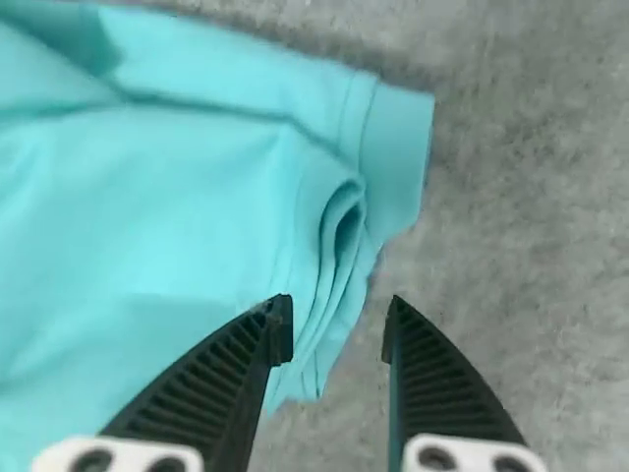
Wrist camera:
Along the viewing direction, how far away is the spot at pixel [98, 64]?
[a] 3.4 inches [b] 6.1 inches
b
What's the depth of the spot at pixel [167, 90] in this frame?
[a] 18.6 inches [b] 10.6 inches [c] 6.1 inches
c
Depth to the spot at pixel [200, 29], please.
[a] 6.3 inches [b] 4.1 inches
a
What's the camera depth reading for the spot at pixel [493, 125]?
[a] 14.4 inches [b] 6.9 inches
b
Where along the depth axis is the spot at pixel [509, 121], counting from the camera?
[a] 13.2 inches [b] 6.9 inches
b
